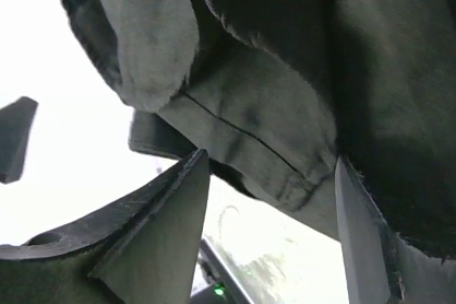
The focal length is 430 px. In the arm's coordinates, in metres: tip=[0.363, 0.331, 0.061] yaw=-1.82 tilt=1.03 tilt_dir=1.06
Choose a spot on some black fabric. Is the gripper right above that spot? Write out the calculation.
Black fabric: at (302, 6)
Spot straight below the gripper: (292, 152)
Gap right in the picture ≈ -0.003 m
Gap up in the picture ≈ 0.054 m
Picture right, in the arm's axes = (cos(yaw), sin(yaw)) = (cos(-1.82), sin(-1.82)) = (-0.247, -0.969)
Picture up, in the arm's axes = (-sin(yaw), cos(yaw)) = (0.969, -0.247)
Move = gap right × picture right + gap up × picture up = -0.003 × (-0.247, -0.969) + 0.054 × (0.969, -0.247) = (0.053, -0.010) m
Goal = tip + move = (0.363, 0.331) + (0.053, -0.010) = (0.416, 0.321) m
Distance to move = √(0.053² + (-0.010)²) = 0.054 m
Lined up (within 0.02 m)? 0.054 ≥ 0.02, so no
